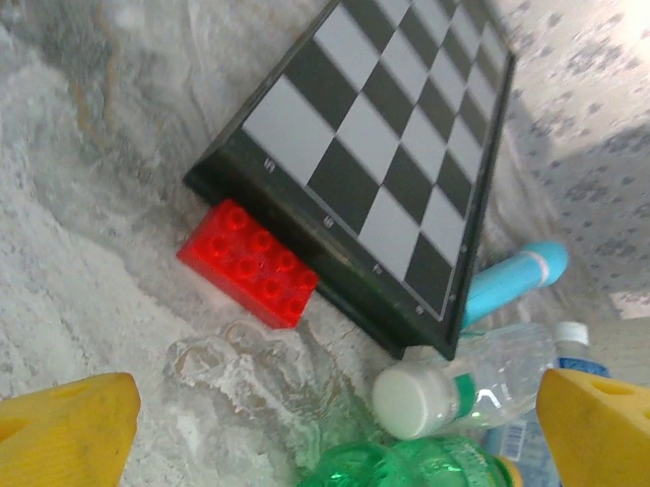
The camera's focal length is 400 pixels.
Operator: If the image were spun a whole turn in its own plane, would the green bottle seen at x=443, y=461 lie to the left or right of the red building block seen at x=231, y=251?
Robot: right
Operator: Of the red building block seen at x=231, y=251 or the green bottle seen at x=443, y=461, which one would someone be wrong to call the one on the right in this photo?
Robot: the red building block
